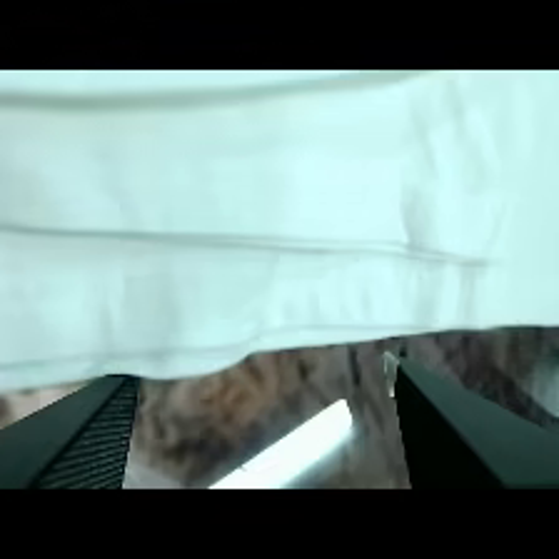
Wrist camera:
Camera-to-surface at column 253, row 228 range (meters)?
0.218 m.
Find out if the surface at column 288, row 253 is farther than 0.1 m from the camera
Yes.
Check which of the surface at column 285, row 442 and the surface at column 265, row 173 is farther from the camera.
The surface at column 285, row 442.
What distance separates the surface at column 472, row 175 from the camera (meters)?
0.271 m.
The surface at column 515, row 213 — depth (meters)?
0.293 m.
